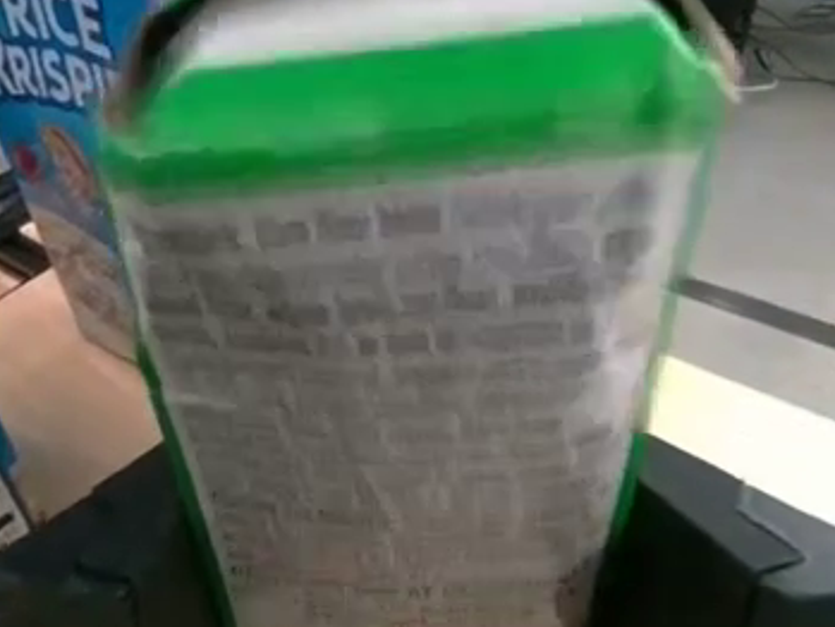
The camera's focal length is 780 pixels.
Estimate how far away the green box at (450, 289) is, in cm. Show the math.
Physical size: about 4.0 cm
Opposite edges: (132, 289), (675, 289)
Size in the image = 675 - 132 = 543 px
Distance from the camera = focal length * physical size / size in the image = 780 * 4.0 / 543 = 5.7 cm
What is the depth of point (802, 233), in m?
1.826
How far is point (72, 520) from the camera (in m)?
0.068
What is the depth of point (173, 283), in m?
0.056
